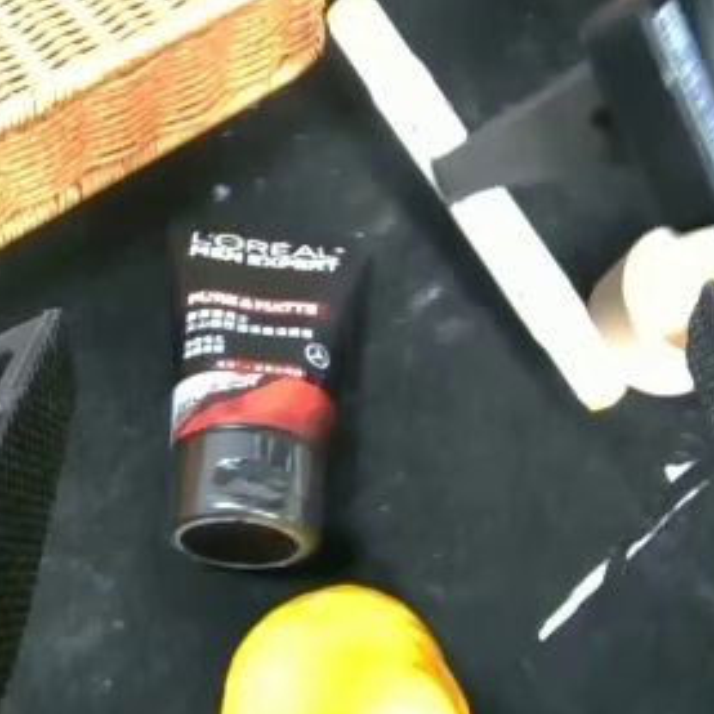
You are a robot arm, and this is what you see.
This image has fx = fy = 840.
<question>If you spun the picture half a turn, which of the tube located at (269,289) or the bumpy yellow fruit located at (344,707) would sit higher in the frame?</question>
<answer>The bumpy yellow fruit.</answer>
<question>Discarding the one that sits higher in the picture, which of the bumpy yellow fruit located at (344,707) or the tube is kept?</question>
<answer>The bumpy yellow fruit.</answer>
